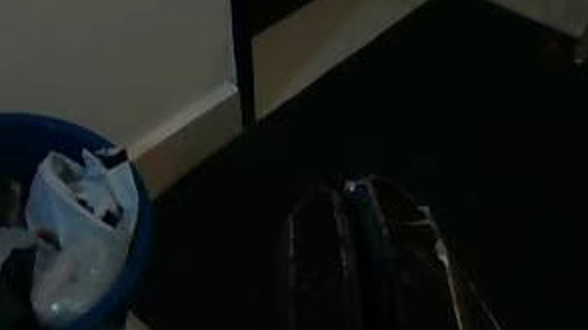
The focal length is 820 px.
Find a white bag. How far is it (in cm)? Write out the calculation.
Pixel: (77, 211)
Edge pixels: (41, 240), (133, 240)
Span in pixels = 133 − 41 = 92 px
True span ≈ 9.0 cm
Distance from the camera = focal length × true span / span in pixels = 820 × 9.0 / 92 = 80.2 cm
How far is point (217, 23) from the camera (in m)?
1.10
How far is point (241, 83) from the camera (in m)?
1.18
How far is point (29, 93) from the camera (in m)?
0.91
